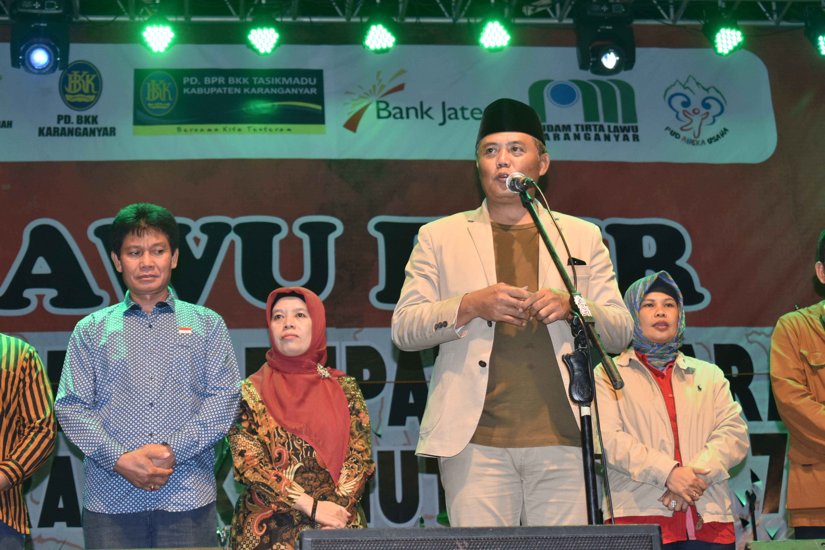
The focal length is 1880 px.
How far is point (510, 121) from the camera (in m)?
4.68
